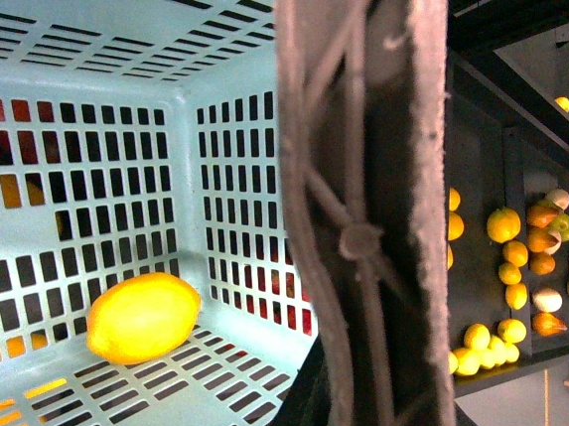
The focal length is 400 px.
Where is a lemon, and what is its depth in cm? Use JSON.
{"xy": [142, 318], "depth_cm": 27.8}
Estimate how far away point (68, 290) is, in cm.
28.9
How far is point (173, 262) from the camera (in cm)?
34.1
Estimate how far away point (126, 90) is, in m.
0.292
